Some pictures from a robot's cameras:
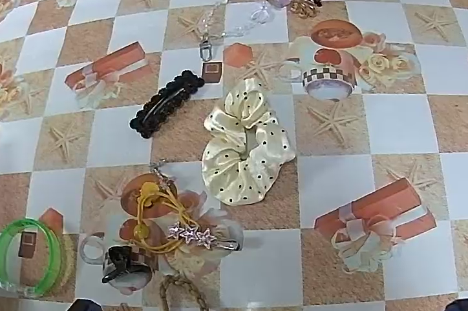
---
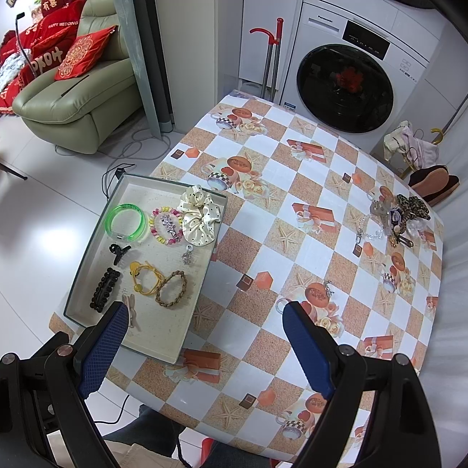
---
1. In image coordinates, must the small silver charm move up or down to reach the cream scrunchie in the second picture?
up
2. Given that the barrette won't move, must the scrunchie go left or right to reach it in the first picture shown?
left
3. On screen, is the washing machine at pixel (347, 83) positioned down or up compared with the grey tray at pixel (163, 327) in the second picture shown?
up
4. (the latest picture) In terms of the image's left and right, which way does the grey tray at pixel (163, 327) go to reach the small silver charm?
right
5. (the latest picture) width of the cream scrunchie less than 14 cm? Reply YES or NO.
YES
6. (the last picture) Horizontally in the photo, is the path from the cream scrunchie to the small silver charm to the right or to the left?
right
